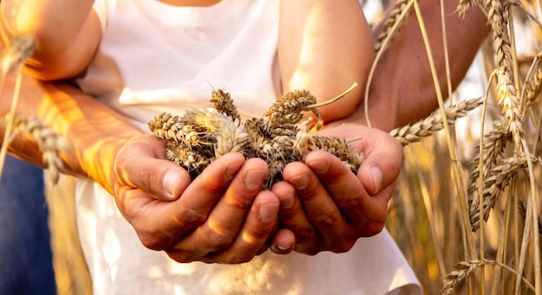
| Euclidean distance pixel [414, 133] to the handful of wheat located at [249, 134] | 164 mm |
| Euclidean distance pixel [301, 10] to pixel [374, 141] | 146 mm |
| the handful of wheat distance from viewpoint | 818 mm |
